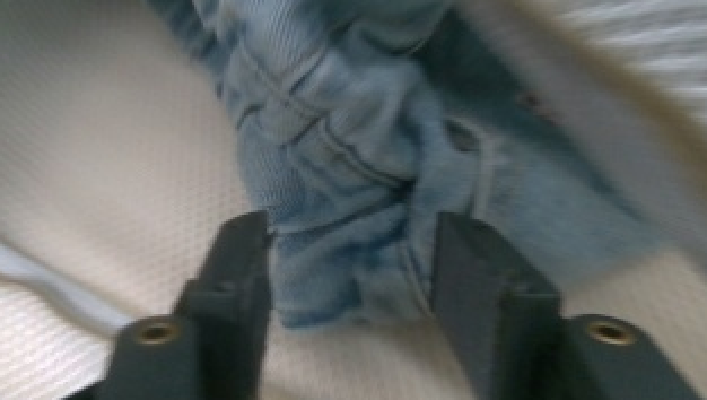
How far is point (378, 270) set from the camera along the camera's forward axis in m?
0.11

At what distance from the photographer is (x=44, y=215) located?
0.16 meters

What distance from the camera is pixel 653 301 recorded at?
125 mm

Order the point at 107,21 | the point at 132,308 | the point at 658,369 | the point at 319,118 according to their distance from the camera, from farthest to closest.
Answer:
1. the point at 107,21
2. the point at 132,308
3. the point at 319,118
4. the point at 658,369

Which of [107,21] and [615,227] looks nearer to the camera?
[615,227]

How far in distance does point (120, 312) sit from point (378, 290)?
0.09 metres

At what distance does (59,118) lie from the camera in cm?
17.9

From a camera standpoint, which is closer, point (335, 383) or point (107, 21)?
point (335, 383)

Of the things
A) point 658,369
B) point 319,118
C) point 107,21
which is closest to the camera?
point 658,369

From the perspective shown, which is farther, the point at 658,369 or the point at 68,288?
the point at 68,288

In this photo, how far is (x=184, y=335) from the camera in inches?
2.48

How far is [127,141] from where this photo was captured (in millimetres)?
174

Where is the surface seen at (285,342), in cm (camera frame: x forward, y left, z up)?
(12.6, 1.8, -3.7)

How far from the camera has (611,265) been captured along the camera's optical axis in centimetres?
12.1

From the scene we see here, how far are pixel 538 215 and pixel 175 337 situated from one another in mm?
84

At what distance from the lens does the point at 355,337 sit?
0.13m

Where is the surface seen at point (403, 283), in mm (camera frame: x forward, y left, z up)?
(108, -11, -18)

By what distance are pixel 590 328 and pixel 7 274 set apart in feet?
0.54

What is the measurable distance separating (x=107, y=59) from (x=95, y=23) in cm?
2.1

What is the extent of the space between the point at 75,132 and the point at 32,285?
0.200 ft

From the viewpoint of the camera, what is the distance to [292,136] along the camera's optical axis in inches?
4.25

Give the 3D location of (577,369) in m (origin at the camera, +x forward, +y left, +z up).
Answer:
(0.064, -0.028, -0.021)

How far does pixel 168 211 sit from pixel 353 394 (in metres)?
0.09
